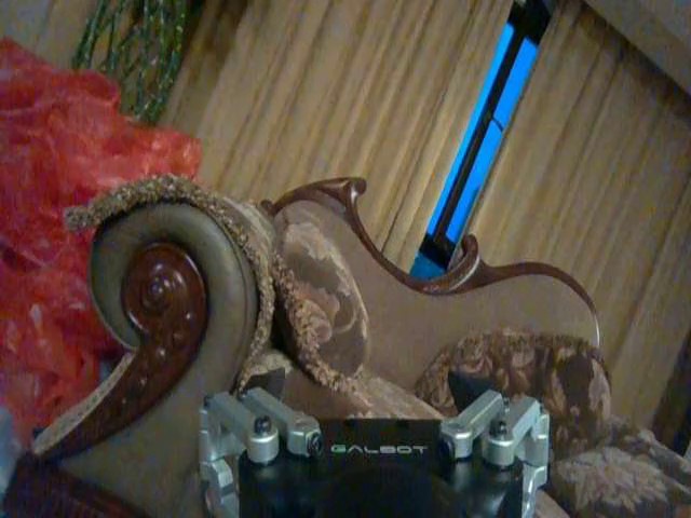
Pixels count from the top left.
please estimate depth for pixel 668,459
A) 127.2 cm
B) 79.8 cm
A
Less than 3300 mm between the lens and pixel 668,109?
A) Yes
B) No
A
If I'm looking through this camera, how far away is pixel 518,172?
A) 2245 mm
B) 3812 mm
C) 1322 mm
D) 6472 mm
A
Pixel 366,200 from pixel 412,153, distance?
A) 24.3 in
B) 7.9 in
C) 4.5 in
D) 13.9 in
D
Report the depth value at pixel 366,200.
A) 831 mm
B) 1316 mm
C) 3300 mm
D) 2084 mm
D
